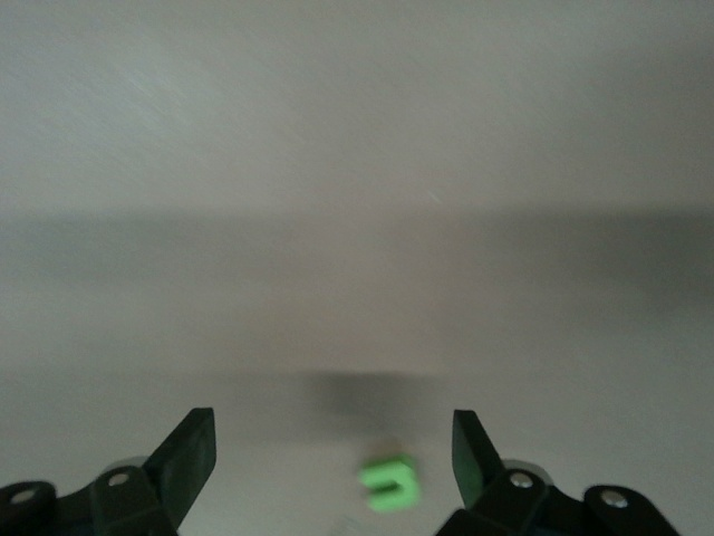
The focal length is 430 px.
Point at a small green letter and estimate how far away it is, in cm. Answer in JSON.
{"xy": [387, 481], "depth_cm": 20.3}
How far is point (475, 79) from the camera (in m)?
0.165
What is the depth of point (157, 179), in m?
0.179
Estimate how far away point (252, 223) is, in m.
0.181
